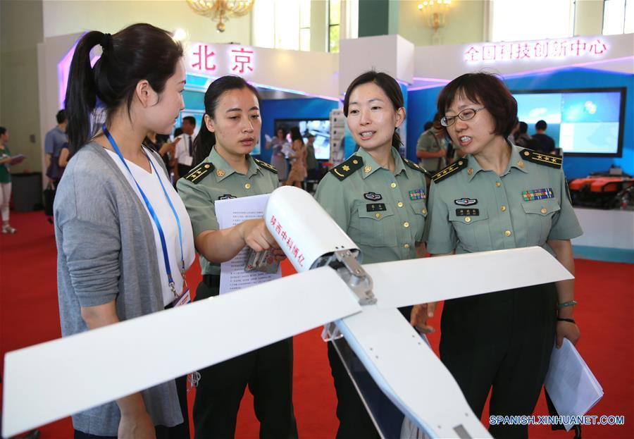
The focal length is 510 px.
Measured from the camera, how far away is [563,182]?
1.55 metres

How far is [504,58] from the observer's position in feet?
23.9

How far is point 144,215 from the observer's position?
1.01 metres

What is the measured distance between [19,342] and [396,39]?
5.41 m

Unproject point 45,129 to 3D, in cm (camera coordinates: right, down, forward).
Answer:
(-460, -153, 862)

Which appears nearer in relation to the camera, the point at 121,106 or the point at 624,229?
the point at 121,106

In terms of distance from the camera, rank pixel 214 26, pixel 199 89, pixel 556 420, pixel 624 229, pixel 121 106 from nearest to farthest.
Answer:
pixel 121 106 < pixel 556 420 < pixel 624 229 < pixel 199 89 < pixel 214 26

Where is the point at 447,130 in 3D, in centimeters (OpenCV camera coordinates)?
(40, -27, 157)

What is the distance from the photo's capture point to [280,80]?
878cm

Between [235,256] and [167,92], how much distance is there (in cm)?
49

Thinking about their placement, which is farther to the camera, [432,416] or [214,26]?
[214,26]

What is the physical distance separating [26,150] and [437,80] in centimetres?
752

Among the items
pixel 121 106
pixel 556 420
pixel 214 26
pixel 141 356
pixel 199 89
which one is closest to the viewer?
pixel 141 356

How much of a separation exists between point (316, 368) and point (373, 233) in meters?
1.40

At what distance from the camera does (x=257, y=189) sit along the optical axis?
5.49 feet

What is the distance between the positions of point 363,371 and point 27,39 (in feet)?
34.4

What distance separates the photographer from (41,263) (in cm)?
482

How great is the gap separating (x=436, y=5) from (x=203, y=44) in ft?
17.4

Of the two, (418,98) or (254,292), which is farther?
(418,98)

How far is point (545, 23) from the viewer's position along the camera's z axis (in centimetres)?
980

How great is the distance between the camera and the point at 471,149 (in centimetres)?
150

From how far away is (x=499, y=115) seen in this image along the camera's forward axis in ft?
4.78

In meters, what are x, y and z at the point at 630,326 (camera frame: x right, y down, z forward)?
(1.97, 0.67, 3.19)
